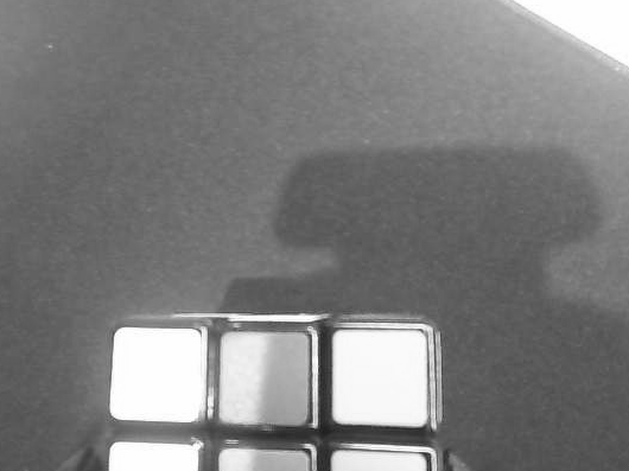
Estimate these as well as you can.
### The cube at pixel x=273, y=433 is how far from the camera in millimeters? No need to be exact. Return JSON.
{"answer_mm": 88}

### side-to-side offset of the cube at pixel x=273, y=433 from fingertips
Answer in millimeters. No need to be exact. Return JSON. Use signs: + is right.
{"right_mm": 1}

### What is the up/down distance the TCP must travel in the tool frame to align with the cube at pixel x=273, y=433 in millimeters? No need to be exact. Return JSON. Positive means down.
{"down_mm": -11}

